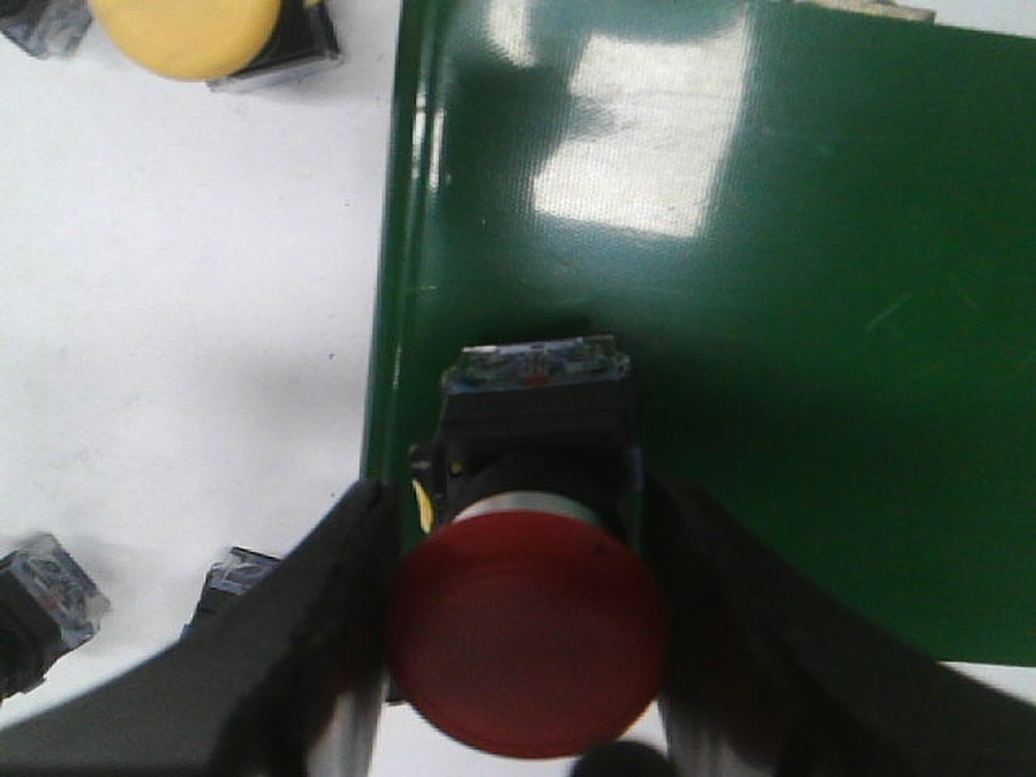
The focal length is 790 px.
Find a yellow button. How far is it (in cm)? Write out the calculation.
Position in the image: (182, 39)
Edges: (112, 39), (267, 39)
Apparent size = 267 - 112 = 155 px
Physical size ≈ 3.0 cm
Distance = focal length × physical size / apparent size = 790 × 3.0 / 155 = 15.3 cm
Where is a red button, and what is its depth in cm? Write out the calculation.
Position in the image: (526, 624)
Edges: (387, 634), (666, 634)
Apparent size = 666 - 387 = 279 px
Physical size ≈ 3.5 cm
Distance = focal length × physical size / apparent size = 790 × 3.5 / 279 = 9.9 cm
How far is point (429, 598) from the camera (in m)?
0.099
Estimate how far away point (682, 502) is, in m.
0.115
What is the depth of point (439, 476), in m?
0.136
